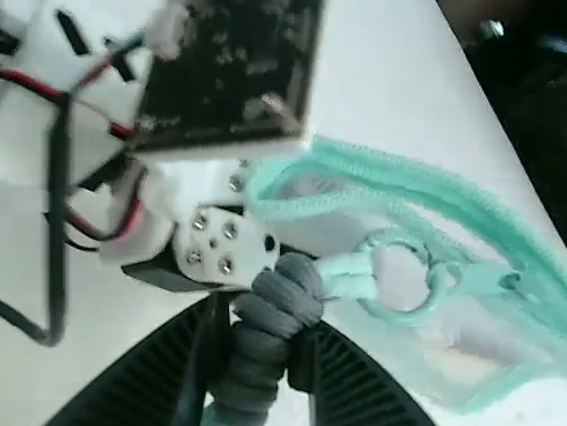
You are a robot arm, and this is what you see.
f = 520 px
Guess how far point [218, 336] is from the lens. Estimated at 0.127 m.
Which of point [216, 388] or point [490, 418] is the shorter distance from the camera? Point [216, 388] is nearer the lens.
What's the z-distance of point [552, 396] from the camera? I'd say 0.434 m.
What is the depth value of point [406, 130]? I'd estimate 0.450 m.
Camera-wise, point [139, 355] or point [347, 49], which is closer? Point [139, 355] is closest.
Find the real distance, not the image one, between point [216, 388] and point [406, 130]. About 0.364 m apart.
